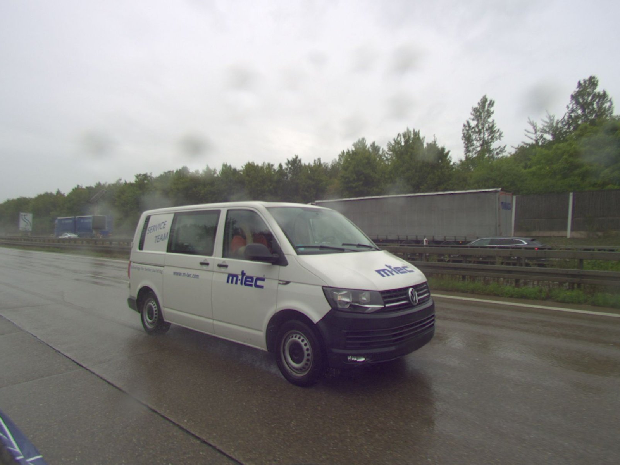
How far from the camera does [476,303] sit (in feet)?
32.1

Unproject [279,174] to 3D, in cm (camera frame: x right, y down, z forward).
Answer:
(-417, -778, 5343)

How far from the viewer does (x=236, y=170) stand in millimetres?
64228

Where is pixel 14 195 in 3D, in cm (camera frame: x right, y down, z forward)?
(-3260, -396, 4257)

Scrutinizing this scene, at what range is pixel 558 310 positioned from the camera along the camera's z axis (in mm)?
8727

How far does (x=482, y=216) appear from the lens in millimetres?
22092

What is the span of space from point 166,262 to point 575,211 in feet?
108

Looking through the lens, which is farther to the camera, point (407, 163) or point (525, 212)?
point (407, 163)

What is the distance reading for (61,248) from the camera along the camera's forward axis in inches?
1258

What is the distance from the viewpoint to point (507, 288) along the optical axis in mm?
9380

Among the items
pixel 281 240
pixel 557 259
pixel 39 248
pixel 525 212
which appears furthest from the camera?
pixel 39 248

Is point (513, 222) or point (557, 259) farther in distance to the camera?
point (513, 222)

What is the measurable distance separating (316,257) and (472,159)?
164 feet

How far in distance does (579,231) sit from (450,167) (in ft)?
40.6

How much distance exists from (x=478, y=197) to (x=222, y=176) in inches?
1844

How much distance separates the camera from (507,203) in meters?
21.2

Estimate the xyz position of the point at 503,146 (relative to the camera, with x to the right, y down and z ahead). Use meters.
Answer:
(24.53, -10.57, 49.00)

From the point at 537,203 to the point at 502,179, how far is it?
1209 centimetres

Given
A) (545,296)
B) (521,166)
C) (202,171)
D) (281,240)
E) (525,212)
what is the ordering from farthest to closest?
(202,171), (521,166), (525,212), (545,296), (281,240)

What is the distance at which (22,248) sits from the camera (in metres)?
38.9

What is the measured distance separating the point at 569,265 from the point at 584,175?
27.3m

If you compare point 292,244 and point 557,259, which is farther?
point 557,259

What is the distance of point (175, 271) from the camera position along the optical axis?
17.0 feet
